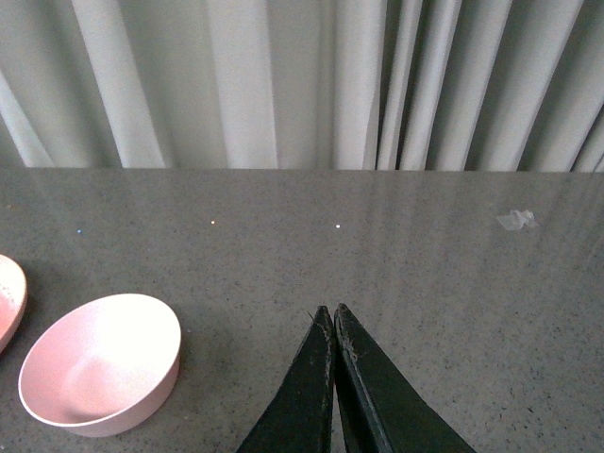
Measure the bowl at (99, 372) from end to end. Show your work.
Real size: about 12.0 cm
Edge pixels: (78, 433), (125, 294)
Size in pixels = sqrt((125 - 78)^2 + (433 - 294)^2) = 147 px
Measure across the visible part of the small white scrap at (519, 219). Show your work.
Real size: about 5.3 cm
Edge pixels: (497, 219), (534, 219)
Size in pixels = 534 - 497 = 37 px
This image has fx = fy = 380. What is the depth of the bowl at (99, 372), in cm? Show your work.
Depth = focal length * real size / size in pixels = 380 * 12.0 / 147 = 31.0 cm
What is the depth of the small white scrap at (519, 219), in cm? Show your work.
Depth = focal length * real size / size in pixels = 380 * 5.3 / 37 = 54.4 cm
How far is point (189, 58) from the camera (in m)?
0.56
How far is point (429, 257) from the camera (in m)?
0.46
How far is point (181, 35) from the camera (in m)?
0.54
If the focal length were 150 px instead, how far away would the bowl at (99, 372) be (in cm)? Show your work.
Depth = focal length * real size / size in pixels = 150 * 12.0 / 147 = 12.2 cm
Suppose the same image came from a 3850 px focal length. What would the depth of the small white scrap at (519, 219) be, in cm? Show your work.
Depth = focal length * real size / size in pixels = 3850 * 5.3 / 37 = 551.5 cm
